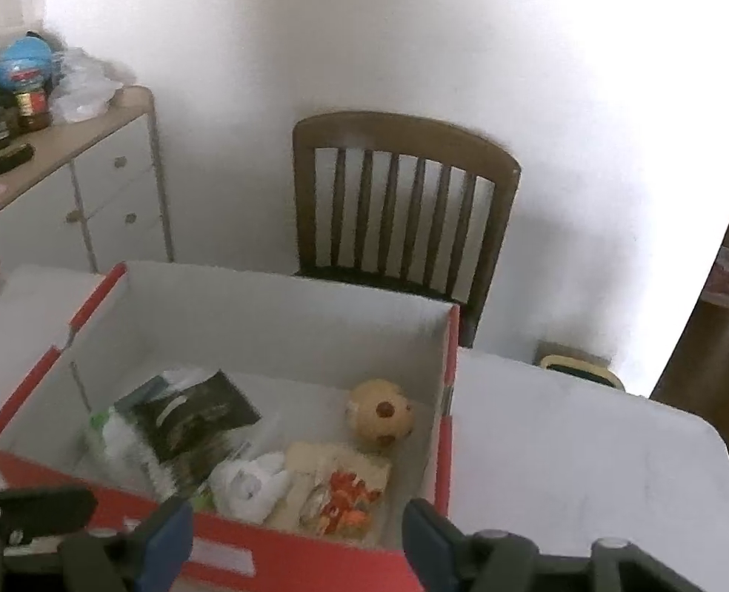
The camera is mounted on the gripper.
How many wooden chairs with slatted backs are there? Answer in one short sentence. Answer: There is one wooden chair with a slatted back.
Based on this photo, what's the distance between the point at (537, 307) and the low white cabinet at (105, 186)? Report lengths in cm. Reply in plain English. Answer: 97 cm or so.
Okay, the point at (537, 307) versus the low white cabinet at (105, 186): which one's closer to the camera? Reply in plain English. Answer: The nearer one is the low white cabinet at (105, 186).
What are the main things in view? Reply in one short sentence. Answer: There is an open box with assorted items in it, a white table, a wooden chair, a cabinet with things on top, and parts of a dark gripper.
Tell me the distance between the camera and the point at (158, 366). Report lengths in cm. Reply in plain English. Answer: It's roughly 48 cm from the lens.
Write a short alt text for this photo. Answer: Open box of assorted items on a white table
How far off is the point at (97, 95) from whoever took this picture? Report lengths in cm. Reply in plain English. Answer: Close to 102 cm.
